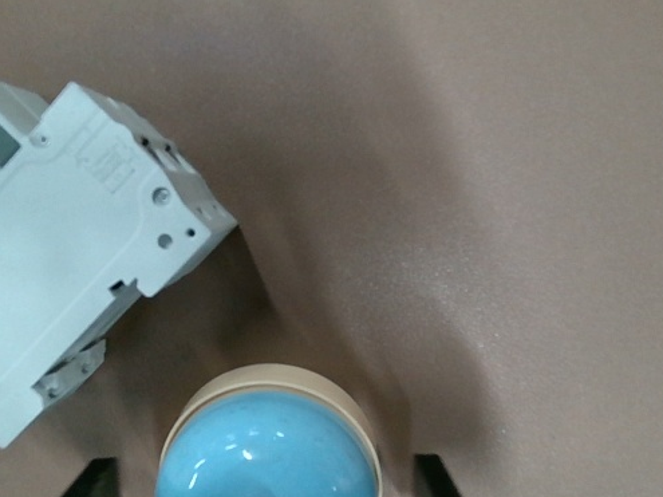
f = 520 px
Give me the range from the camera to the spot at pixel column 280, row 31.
roughly 13.7 cm
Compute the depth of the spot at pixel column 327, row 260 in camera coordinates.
roughly 14.4 cm
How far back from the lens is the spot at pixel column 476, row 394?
roughly 14.9 cm
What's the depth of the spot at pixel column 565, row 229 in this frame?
roughly 14.4 cm
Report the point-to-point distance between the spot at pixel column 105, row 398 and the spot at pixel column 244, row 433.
roughly 5.4 cm
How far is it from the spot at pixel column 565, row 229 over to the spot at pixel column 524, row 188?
roughly 1.6 cm
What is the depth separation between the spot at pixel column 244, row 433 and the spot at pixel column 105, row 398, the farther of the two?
roughly 2.7 cm
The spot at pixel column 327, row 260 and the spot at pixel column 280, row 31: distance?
roughly 6.2 cm
